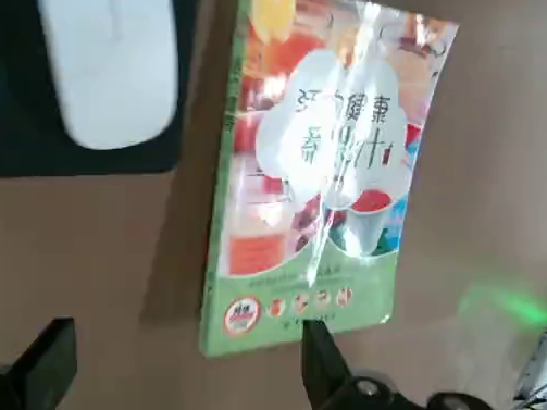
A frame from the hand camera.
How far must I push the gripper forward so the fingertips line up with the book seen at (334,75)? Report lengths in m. 0.133 meters.
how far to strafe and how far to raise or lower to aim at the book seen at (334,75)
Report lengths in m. Right: 0.084 meters and up: 0.110 meters.
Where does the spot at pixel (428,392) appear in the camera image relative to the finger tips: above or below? Below.
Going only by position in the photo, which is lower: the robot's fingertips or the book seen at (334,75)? The robot's fingertips.
